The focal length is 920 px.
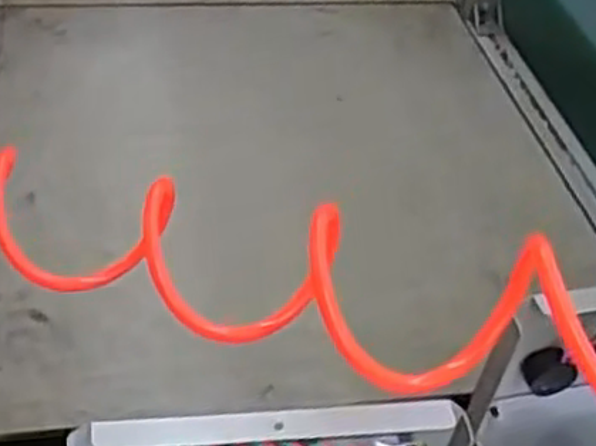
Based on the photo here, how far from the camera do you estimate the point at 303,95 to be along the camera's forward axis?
3.373ft

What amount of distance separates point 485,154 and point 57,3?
21.64 inches

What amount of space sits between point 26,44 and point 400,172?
455 millimetres

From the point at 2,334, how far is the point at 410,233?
399 millimetres

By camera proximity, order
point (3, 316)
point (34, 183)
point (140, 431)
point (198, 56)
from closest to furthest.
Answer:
point (140, 431) < point (3, 316) < point (34, 183) < point (198, 56)

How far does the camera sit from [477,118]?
999mm

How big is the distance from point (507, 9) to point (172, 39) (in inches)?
16.88

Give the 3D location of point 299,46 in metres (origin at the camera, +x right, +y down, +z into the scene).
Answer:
(0.002, -0.216, 1.112)

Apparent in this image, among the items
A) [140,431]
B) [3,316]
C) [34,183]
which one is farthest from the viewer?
[34,183]

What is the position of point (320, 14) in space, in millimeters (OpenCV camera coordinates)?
(29, -267, 1169)

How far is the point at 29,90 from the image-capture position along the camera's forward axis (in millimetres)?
986

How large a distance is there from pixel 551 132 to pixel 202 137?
397mm

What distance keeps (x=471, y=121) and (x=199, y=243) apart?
32.4cm

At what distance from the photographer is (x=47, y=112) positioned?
971 millimetres

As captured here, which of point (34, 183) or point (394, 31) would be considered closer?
point (34, 183)

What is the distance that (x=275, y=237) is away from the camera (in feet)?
2.976

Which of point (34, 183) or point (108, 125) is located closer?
point (34, 183)

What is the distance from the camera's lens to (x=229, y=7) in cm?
116.2

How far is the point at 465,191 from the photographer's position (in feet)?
3.073

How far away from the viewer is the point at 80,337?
776mm

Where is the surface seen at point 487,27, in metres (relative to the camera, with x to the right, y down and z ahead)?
(0.242, -0.251, 1.183)

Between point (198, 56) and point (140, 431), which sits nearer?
point (140, 431)

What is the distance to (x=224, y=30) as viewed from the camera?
3.713 feet
